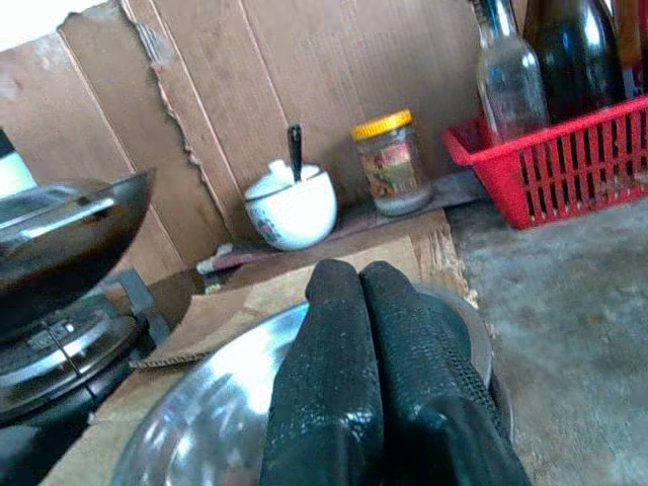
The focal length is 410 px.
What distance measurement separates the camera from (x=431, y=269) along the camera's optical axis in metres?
0.325

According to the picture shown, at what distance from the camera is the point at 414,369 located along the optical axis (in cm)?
6.2

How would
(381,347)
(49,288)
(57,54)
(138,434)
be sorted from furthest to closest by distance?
(57,54)
(49,288)
(138,434)
(381,347)

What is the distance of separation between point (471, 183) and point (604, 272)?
255 millimetres

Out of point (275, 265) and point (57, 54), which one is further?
point (57, 54)

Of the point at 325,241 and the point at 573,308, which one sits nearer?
the point at 573,308

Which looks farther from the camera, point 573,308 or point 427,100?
point 427,100

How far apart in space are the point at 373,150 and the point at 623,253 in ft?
0.887

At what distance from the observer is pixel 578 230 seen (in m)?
0.312

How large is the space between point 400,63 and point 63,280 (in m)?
0.435

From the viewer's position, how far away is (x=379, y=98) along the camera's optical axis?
52.4 cm

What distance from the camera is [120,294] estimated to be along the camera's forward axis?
1.698ft

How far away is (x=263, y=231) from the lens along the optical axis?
0.509 m

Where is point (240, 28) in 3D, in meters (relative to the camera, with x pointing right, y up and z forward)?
(-0.107, 0.271, 0.527)

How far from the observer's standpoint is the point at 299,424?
0.055m

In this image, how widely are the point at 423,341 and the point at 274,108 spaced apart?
533 millimetres

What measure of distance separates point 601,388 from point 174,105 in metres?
0.584

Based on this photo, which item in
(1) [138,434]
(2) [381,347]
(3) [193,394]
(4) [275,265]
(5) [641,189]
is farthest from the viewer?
(4) [275,265]

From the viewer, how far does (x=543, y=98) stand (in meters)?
0.326

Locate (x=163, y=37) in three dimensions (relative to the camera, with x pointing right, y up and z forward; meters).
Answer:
(-0.216, 0.271, 0.550)

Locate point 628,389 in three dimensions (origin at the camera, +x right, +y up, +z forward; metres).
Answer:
(0.128, -0.063, 0.172)

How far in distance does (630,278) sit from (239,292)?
1.062 ft

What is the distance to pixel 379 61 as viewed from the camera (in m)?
0.508
